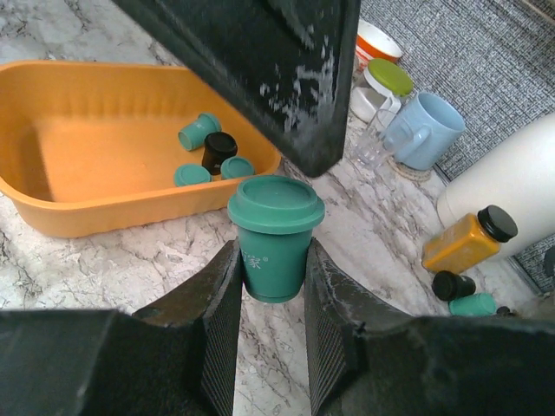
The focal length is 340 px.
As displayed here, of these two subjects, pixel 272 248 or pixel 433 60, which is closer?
pixel 272 248

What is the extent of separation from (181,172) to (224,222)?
0.232 feet

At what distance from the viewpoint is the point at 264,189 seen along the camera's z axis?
5.07 inches

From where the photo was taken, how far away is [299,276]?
5.29 inches

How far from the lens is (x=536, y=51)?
19.96 inches

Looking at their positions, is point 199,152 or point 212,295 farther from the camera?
point 199,152

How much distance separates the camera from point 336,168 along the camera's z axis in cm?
48.5

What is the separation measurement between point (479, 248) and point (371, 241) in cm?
12.1

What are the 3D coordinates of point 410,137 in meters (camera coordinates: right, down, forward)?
(0.191, -0.105, 0.493)

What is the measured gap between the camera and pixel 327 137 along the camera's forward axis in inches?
3.77

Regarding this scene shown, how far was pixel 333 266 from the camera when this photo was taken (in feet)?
0.363

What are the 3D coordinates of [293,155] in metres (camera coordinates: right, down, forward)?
(0.004, -0.015, 0.097)

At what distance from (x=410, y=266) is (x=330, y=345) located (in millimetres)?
404

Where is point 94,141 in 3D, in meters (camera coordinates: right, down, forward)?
(-0.191, -0.070, 0.348)

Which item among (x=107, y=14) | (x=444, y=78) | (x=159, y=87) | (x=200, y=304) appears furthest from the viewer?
(x=444, y=78)

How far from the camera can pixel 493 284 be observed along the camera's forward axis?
0.478 metres

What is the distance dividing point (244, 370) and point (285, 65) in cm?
26.2

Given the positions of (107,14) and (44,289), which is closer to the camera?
(44,289)

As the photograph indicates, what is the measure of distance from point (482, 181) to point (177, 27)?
1.601 feet

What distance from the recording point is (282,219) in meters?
0.115

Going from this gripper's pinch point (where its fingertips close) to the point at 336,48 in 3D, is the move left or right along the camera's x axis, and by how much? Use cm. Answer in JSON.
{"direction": "right", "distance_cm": 2.0}

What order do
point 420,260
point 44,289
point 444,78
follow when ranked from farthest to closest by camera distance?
point 444,78 → point 420,260 → point 44,289

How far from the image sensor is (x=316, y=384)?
0.086 m

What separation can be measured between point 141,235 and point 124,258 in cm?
2.8

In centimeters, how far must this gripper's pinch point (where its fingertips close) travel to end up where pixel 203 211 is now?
19.6

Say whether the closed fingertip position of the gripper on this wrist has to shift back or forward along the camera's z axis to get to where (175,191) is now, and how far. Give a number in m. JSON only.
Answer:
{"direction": "forward", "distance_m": 0.124}

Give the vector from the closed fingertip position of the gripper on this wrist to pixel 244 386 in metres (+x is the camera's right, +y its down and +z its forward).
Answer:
(-0.023, 0.126, 0.126)
